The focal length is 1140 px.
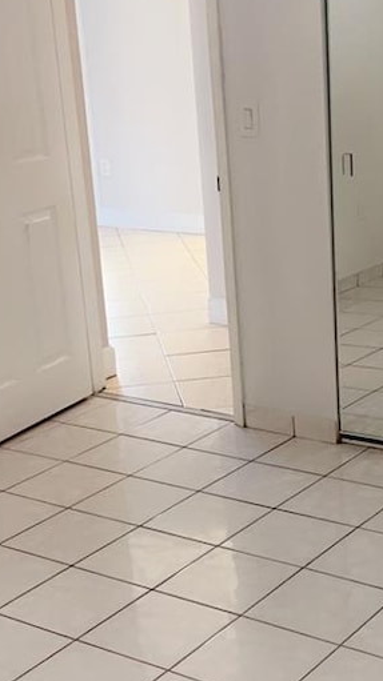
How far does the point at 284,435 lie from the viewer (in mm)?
4281

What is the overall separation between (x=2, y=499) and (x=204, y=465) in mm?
706

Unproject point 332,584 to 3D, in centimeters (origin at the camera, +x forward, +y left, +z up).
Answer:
(309, -39, -67)

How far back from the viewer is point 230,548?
336 cm

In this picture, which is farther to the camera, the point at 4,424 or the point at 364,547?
the point at 4,424

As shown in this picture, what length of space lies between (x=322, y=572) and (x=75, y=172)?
216 centimetres

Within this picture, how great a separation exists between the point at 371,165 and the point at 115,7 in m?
5.02

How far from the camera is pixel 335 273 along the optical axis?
4.03 meters

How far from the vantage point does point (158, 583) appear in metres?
3.20

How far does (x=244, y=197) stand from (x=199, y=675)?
1.95 m

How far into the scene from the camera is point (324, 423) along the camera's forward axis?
13.7ft

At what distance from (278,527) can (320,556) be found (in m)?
0.25

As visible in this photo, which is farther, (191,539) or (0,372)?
(0,372)

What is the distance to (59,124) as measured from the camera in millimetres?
4552

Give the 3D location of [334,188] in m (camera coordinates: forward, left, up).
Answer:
(3.94, -0.50, 0.53)

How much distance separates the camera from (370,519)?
3.49 metres

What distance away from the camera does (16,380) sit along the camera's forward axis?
173 inches

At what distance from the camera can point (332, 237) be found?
398 centimetres

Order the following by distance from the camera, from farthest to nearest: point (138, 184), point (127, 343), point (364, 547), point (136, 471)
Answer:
point (138, 184)
point (127, 343)
point (136, 471)
point (364, 547)

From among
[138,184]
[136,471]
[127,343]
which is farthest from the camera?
[138,184]

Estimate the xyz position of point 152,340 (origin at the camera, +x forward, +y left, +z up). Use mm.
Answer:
(5595, 188, -2)

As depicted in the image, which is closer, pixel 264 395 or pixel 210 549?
pixel 210 549

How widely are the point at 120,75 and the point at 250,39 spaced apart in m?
4.75
